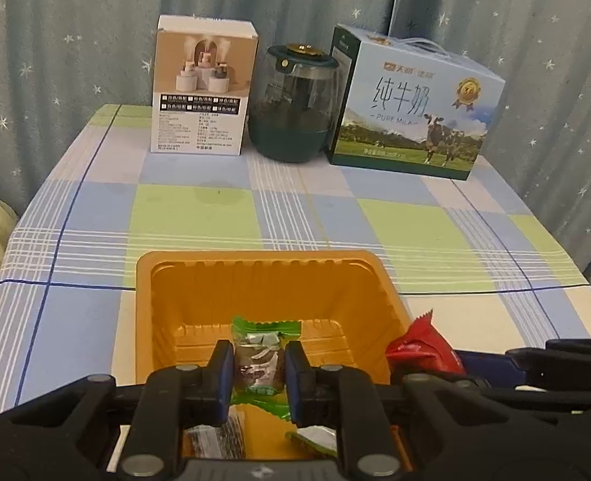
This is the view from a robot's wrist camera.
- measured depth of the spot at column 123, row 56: 25.7 inches
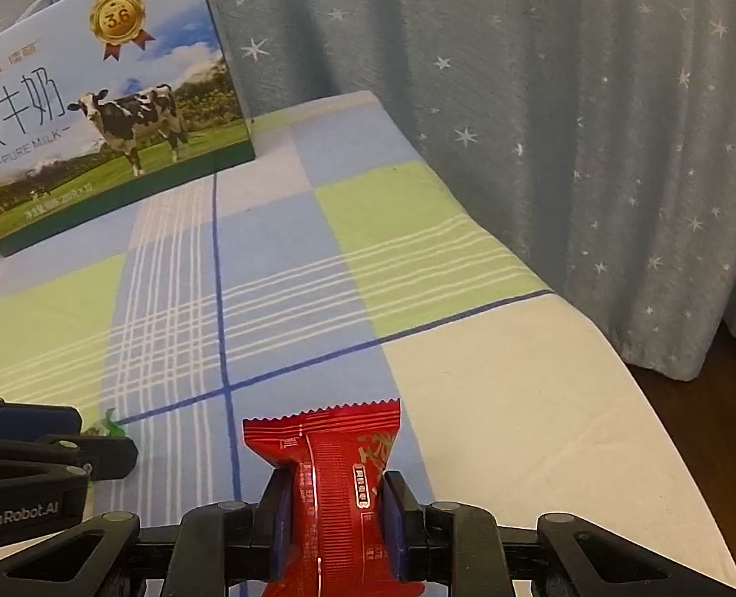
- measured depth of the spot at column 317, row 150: 17.2 inches
